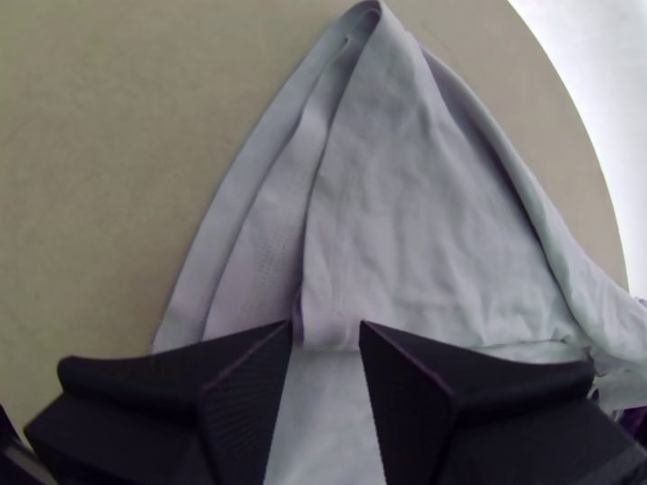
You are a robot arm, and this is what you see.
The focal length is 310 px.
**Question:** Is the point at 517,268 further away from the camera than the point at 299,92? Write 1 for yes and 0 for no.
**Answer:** 1

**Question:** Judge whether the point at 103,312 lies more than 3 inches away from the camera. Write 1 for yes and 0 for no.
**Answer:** 1

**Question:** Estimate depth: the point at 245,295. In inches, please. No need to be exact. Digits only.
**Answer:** 4

